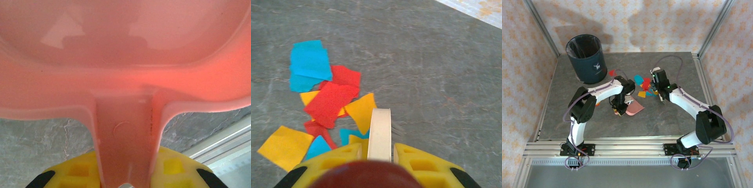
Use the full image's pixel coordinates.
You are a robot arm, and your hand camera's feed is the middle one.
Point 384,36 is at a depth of 30.3 centimeters.
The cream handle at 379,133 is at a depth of 9.8 centimeters.
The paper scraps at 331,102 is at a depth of 23.0 centimeters.
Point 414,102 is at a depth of 26.9 centimeters.
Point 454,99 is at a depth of 29.3 centimeters.
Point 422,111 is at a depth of 26.7 centimeters.
